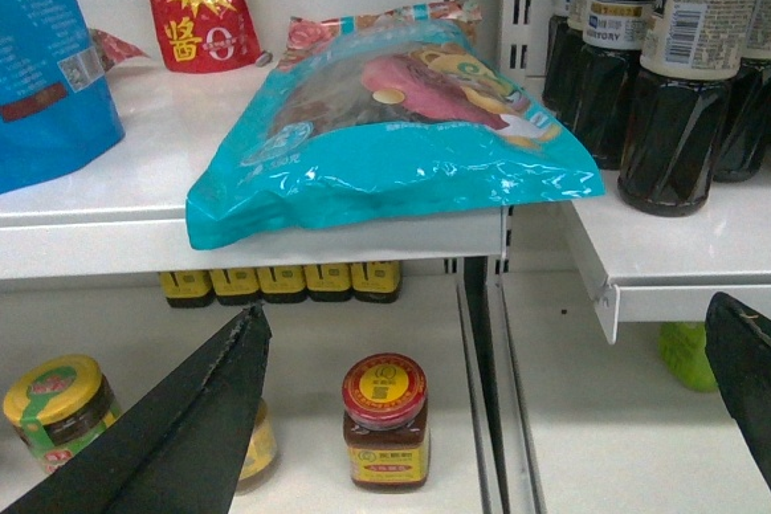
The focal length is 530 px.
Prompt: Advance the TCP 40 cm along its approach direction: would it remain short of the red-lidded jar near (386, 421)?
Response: No.

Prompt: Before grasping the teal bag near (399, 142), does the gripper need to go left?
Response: Yes.

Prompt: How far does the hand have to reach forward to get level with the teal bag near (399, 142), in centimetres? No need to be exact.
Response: Approximately 18 cm.

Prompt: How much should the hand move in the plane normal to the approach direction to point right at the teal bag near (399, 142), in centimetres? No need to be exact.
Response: Left: 3 cm, down: 4 cm.

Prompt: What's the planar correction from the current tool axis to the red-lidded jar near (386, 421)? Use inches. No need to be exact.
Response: Left: 2 in, down: 11 in.

